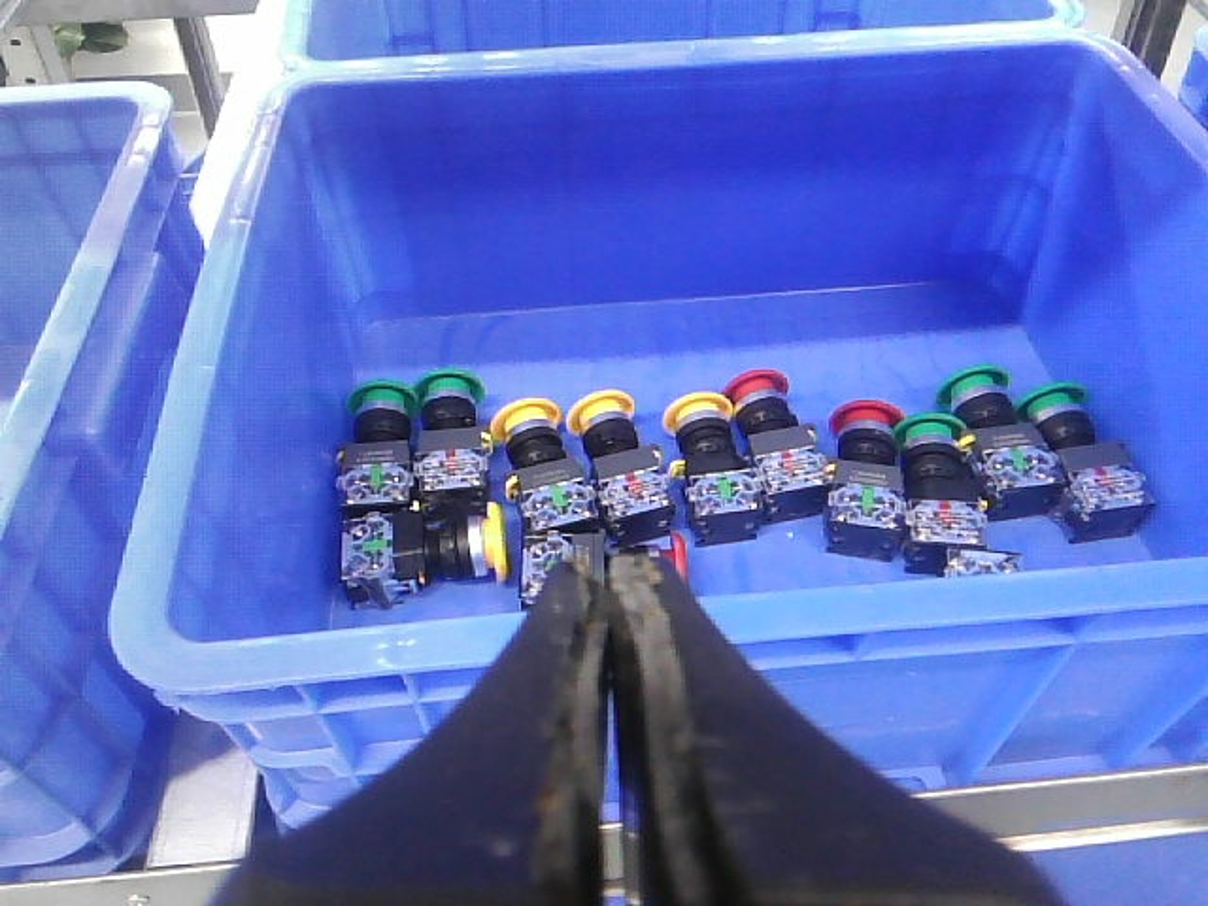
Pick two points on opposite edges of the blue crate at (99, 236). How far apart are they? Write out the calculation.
Physical span ≈ 33.9 cm
Opposite edges: (100, 85), (100, 871)
Apparent span = 871 - 85 = 786 px
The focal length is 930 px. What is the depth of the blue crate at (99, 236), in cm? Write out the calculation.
Depth = focal length · physical span / apparent span = 930 · 33.9 / 786 = 40.1 cm
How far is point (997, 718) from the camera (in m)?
0.325
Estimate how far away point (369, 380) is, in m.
0.525
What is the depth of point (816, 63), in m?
0.459
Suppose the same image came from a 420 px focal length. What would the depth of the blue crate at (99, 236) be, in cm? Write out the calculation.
Depth = focal length · physical span / apparent span = 420 · 33.9 / 786 = 18.1 cm
